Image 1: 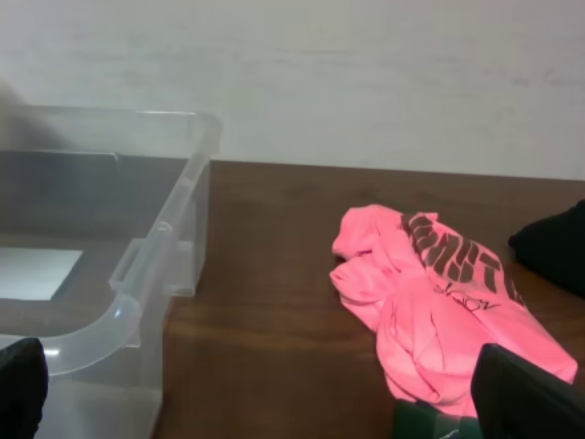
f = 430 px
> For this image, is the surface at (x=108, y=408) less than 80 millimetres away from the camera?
No
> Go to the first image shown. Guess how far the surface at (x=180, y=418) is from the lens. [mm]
266
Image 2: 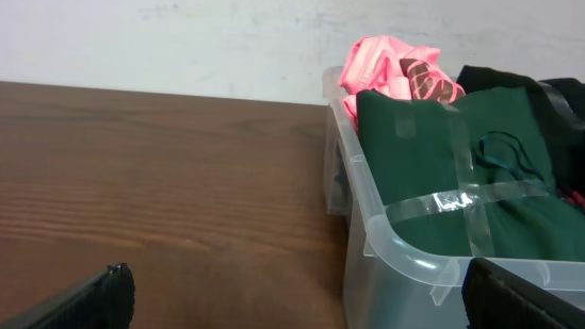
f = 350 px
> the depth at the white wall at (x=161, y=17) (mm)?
534
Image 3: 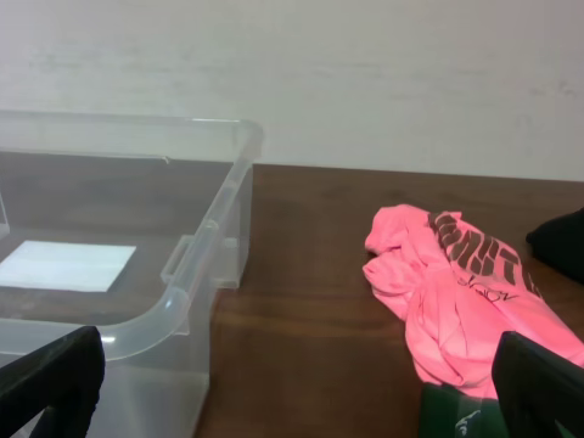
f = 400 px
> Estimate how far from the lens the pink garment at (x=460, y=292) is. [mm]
306
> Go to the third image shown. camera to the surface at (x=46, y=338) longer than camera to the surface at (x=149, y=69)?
No
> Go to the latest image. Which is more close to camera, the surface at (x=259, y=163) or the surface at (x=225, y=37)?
surface at (x=225, y=37)
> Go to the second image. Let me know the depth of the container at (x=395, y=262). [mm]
155
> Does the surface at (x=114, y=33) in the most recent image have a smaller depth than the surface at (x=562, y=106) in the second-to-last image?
No
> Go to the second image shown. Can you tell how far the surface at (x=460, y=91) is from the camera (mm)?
319
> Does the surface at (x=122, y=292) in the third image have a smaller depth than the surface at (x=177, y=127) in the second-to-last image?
Yes
